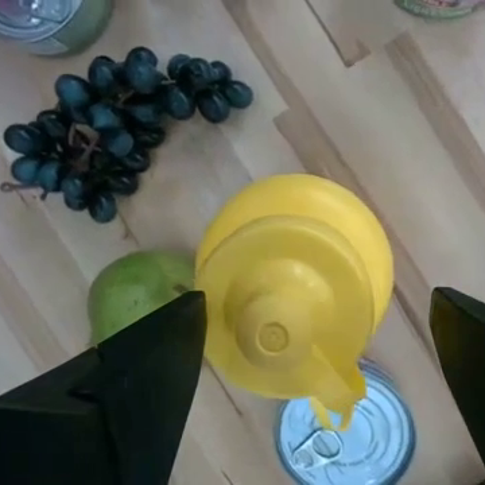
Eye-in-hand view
### What's the depth of the yellow bottle near column 293, row 282 in this frame?
A. 11cm B. 6cm
A.

### Report the horizontal and vertical correction that brings the gripper in line with the yellow bottle near column 293, row 282. Measure in centimetres. A rough figure will do.
1cm left / 1cm up

